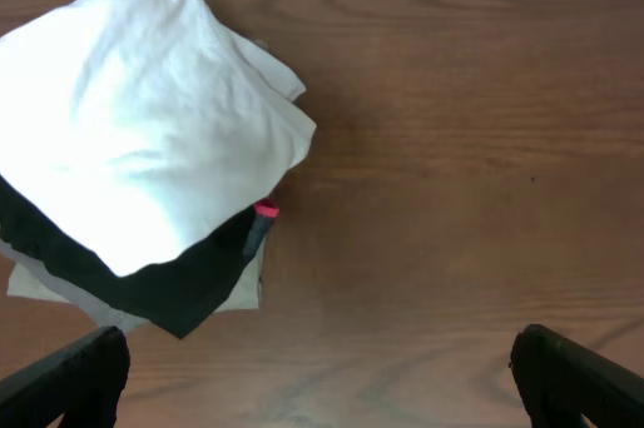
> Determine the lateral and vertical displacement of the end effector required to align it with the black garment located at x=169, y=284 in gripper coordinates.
117 mm left; 120 mm down
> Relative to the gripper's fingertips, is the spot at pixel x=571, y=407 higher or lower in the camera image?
Lower
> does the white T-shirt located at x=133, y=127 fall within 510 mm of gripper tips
Yes
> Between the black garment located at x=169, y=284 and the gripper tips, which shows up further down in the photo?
The gripper tips
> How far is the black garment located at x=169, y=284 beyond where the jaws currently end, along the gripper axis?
181 mm
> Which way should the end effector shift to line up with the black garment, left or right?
Left
